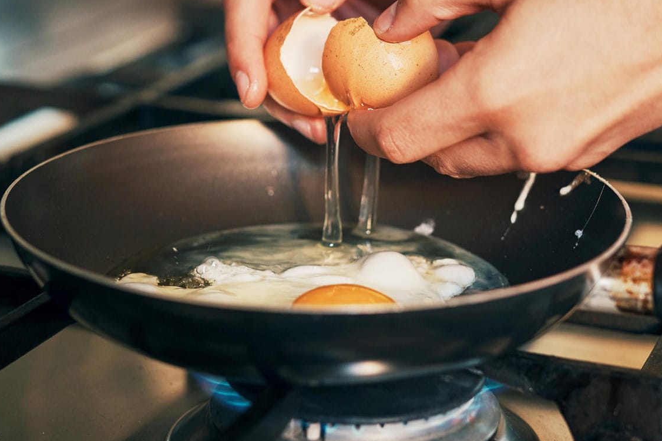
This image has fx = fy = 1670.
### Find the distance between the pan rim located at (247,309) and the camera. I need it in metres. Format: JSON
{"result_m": 0.536}

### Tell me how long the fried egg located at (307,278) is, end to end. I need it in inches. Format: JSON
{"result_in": 5.6}

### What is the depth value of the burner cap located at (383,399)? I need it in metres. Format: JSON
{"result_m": 0.600}

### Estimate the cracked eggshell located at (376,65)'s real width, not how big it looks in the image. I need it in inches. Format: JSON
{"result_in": 1.9}

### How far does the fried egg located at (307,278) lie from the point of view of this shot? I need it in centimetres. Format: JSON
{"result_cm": 67.3}

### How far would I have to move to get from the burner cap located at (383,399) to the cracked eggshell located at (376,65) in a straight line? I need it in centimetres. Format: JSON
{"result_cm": 14.2}

